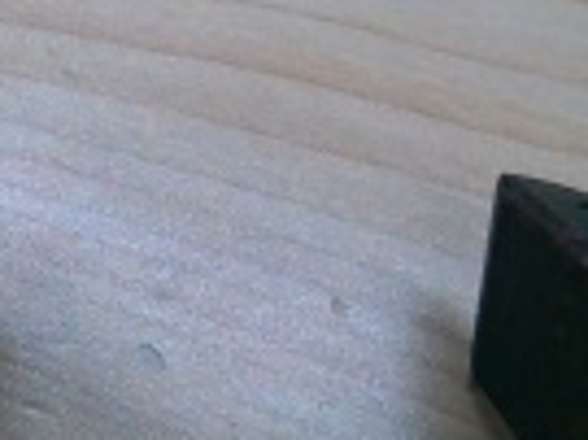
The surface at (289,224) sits 0.116 m from the camera.
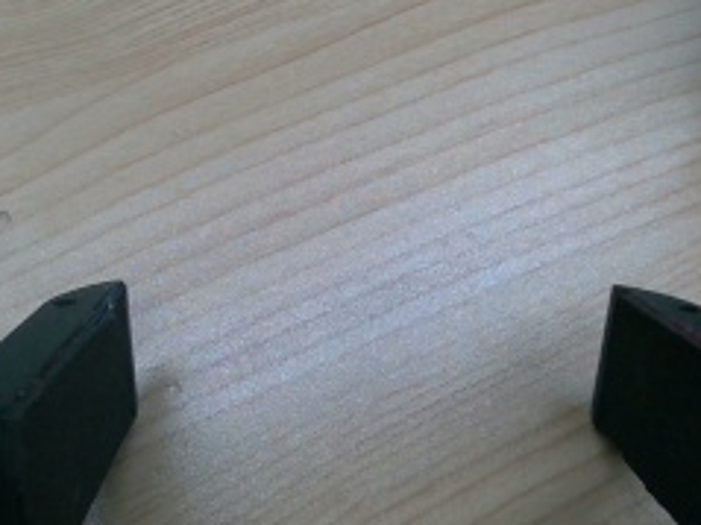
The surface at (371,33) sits 0.150 m from the camera.
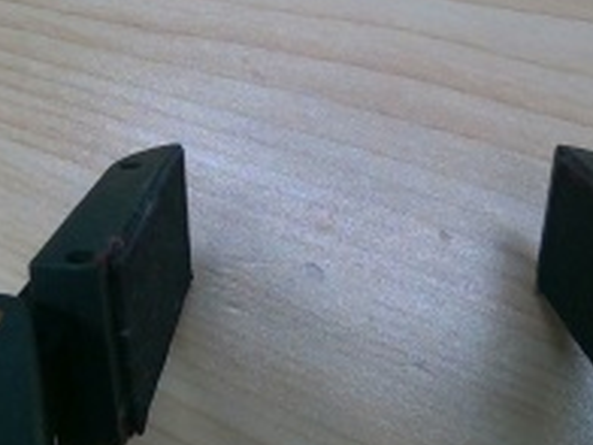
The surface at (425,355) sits 0.101 m from the camera.
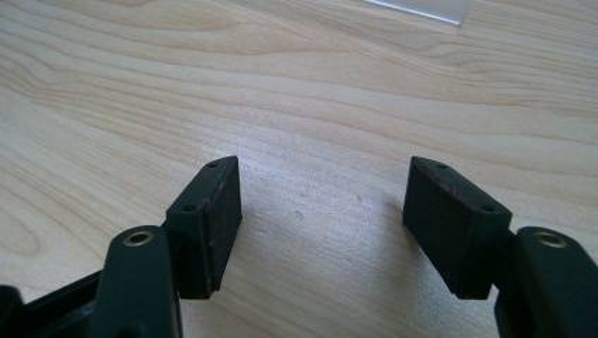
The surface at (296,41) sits 0.151 m from the camera.
